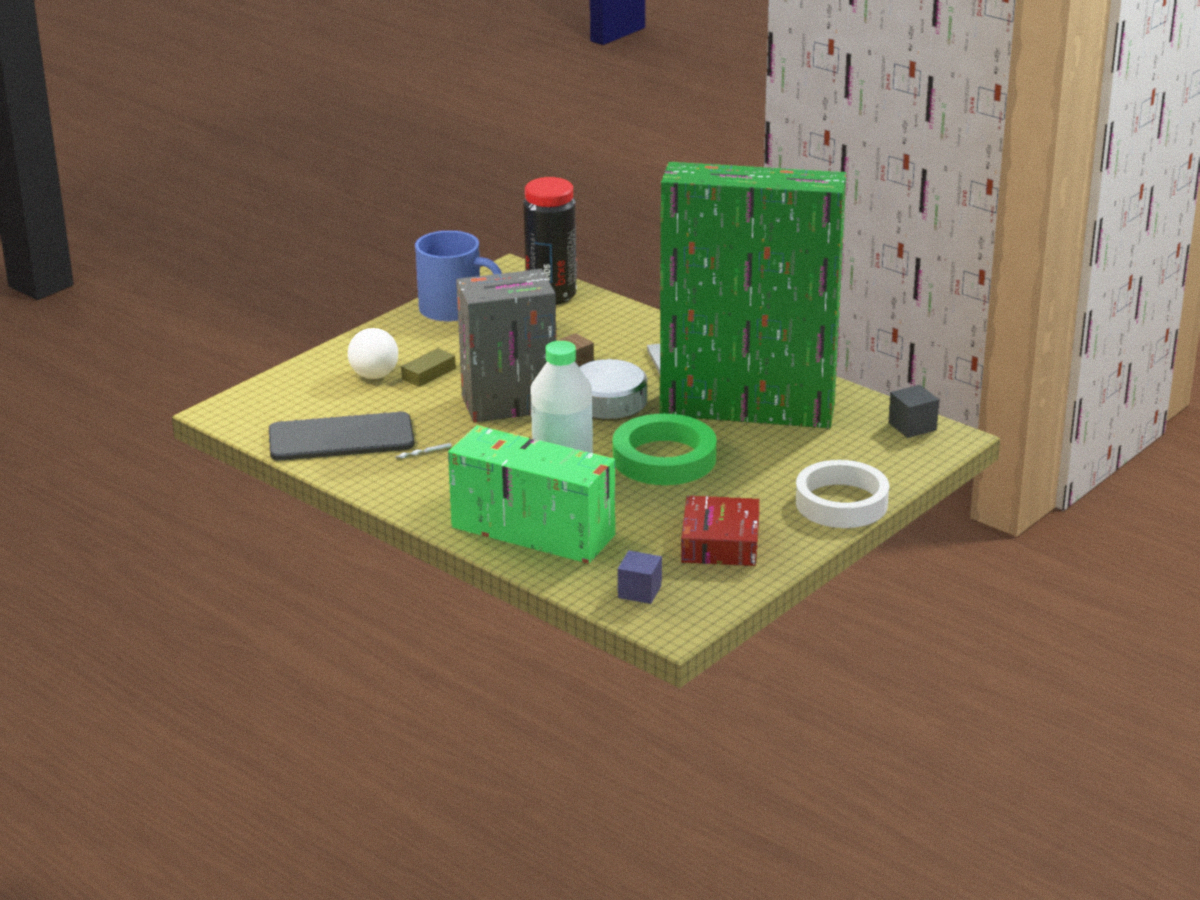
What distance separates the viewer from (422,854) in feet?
9.820

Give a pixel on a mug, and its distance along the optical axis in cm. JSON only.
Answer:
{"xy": [443, 269], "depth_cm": 264.8}

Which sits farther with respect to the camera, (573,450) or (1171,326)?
(1171,326)

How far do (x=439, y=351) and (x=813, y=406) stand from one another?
1.451ft

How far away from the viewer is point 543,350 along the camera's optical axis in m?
2.447

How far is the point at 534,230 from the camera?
266.7 cm

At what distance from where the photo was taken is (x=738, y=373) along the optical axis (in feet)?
7.994

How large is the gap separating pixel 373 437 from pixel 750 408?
41.0 cm

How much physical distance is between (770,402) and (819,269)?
0.170 metres

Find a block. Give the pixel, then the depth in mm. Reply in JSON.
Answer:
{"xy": [428, 367], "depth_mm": 2546}

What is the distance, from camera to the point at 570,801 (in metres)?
3.086

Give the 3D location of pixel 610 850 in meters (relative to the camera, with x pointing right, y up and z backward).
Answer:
(0.014, -0.533, -2.997)

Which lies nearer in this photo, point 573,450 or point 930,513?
point 573,450

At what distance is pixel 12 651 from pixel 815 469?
5.152 feet

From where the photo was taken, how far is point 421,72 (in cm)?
549.8

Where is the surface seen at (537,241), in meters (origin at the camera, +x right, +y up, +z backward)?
(-0.074, 0.247, -2.672)

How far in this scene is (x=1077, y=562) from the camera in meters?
3.591

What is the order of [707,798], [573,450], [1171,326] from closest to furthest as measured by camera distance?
[573,450], [707,798], [1171,326]

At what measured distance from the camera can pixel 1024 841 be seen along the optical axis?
3.006m
